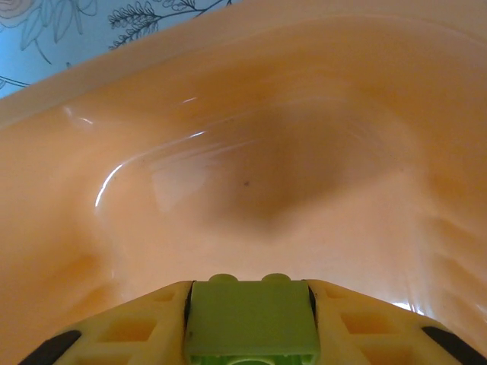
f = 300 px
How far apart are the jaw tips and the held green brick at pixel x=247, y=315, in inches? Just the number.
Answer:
0.7
